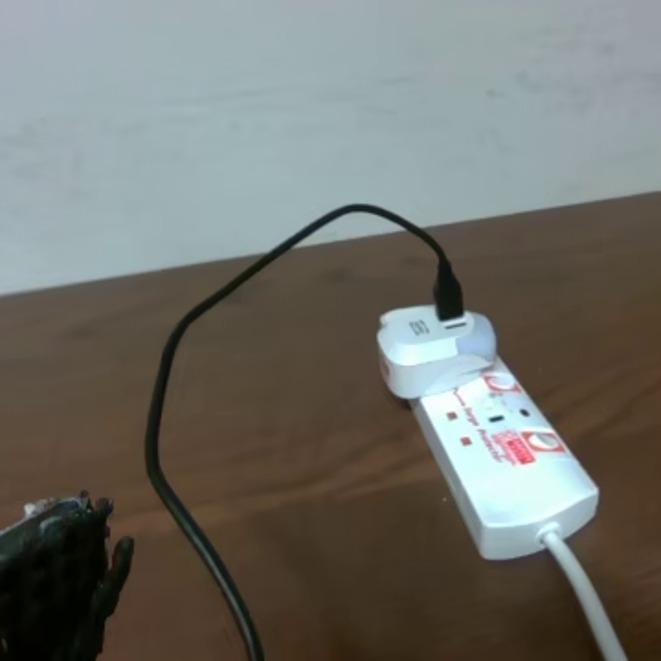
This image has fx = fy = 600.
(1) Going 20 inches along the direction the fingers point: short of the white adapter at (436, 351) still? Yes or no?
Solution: No
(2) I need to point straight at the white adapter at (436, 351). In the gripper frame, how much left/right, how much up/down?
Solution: The in-plane displacement from the gripper axis to the white adapter at (436, 351) amounts to 0.024 meters right and 0.083 meters down.
